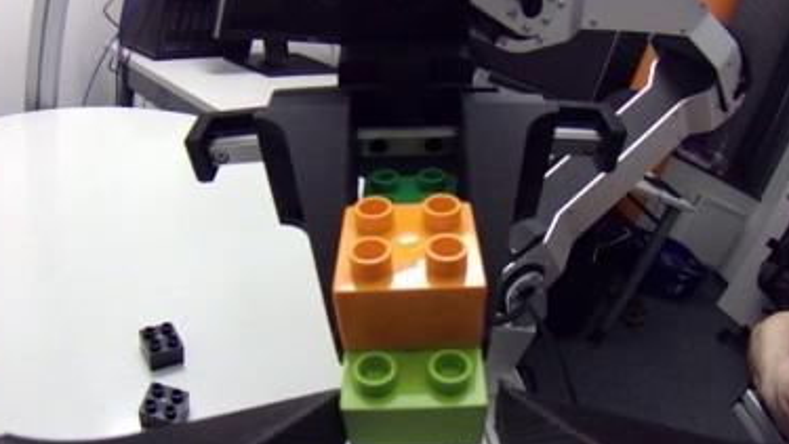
### Let me know whether the orange brick near x=411, y=264 exceeds 5.7 cm in width. Return a boolean.
false

### How far is the green brick near x=415, y=392 away from the orange brick near x=411, y=264 in centimetres?
around 2.7 cm

